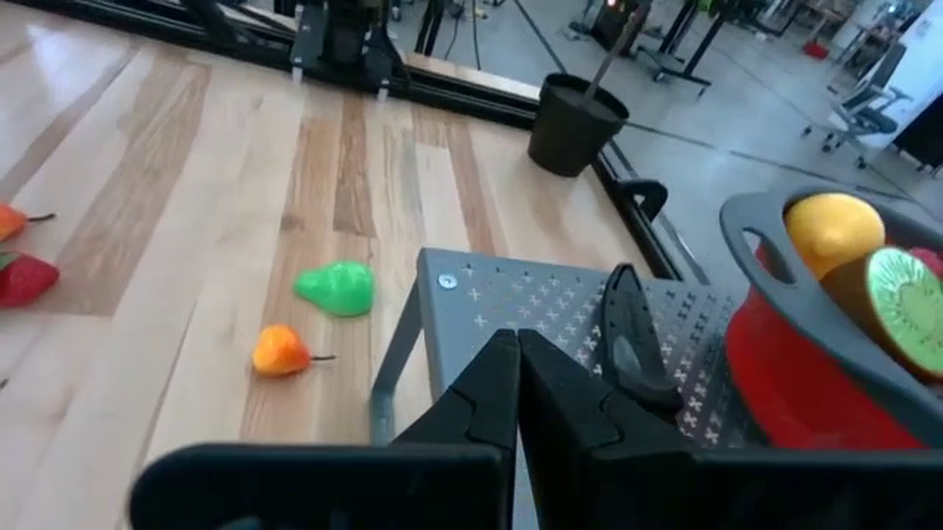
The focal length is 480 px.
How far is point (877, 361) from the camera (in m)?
0.150
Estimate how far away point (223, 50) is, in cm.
57.4
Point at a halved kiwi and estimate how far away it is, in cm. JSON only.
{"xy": [886, 287], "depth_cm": 16.8}
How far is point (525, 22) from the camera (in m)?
4.398
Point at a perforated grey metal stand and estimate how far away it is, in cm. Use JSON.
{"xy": [479, 293], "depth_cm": 23.2}
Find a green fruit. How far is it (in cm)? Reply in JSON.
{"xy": [335, 286], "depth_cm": 36.2}
